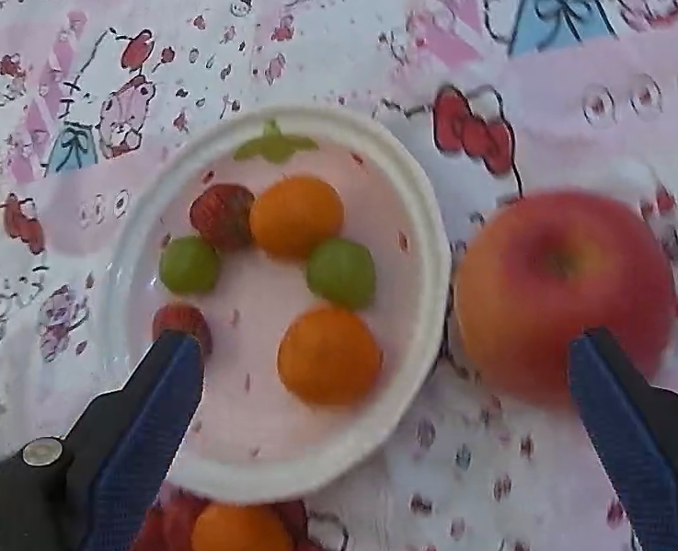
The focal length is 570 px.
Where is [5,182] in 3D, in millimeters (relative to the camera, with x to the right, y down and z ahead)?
(-260, -61, 380)

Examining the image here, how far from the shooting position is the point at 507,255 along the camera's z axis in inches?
6.93

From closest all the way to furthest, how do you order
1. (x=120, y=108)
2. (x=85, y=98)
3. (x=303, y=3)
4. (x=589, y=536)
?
(x=589, y=536) < (x=303, y=3) < (x=120, y=108) < (x=85, y=98)

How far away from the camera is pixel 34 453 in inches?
3.03

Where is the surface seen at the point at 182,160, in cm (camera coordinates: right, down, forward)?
(-9.1, -6.4, 31.3)

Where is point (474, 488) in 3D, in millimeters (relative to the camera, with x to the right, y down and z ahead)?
(52, 86, 210)

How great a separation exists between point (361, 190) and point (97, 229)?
7.43 inches

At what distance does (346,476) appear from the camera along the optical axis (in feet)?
0.782

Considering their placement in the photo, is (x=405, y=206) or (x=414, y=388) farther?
(x=405, y=206)

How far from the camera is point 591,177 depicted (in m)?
0.216

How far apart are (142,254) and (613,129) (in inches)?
10.10

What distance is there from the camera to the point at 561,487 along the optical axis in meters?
0.193

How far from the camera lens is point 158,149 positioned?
0.332m

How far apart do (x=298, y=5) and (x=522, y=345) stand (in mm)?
253

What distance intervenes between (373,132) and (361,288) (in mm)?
73

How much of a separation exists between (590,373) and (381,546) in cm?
15.6

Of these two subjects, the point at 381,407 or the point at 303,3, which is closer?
the point at 381,407

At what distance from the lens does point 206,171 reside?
31.3cm

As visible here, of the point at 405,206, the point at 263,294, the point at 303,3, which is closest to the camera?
the point at 405,206

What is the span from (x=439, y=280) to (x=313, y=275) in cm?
5.7

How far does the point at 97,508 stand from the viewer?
71 millimetres

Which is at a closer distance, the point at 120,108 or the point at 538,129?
the point at 538,129

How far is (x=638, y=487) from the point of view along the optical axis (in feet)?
0.256
